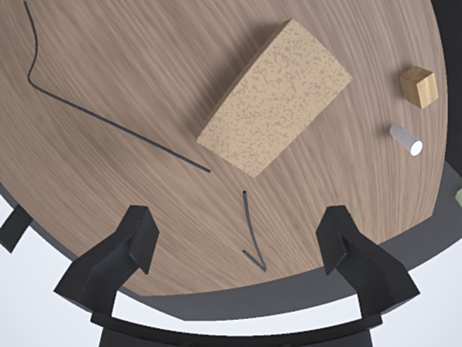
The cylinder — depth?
8.3 in
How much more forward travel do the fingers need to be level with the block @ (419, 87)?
5.4 in
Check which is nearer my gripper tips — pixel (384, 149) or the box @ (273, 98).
the box @ (273, 98)
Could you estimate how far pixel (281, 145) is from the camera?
8.8 in
